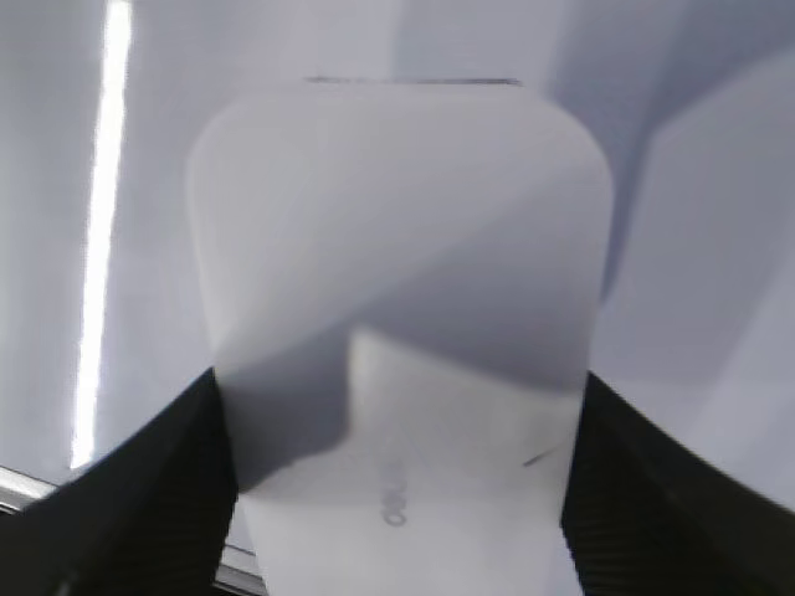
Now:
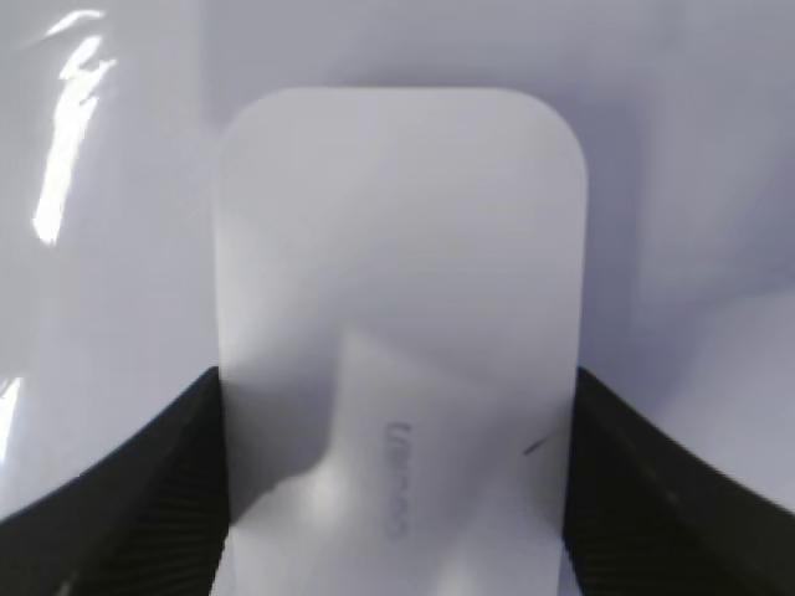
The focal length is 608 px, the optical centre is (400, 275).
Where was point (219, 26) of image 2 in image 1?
out of view
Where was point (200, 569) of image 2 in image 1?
on the gripper
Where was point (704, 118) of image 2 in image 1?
out of view
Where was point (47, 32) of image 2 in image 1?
out of view
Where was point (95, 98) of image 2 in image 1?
out of view
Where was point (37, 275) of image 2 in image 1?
out of view
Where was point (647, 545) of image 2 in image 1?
on the gripper
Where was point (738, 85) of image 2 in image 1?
out of view
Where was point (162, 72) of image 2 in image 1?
out of view
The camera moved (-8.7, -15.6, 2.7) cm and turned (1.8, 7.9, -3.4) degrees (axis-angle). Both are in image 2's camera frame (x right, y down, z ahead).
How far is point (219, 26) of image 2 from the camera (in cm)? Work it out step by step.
Same point in image 1: out of view, so can't triangulate
Depth ≈ 11.8 cm
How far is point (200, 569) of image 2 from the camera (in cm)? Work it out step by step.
Same point in image 1: it moves with the camera, so can't triangulate
Depth ≈ 9.4 cm
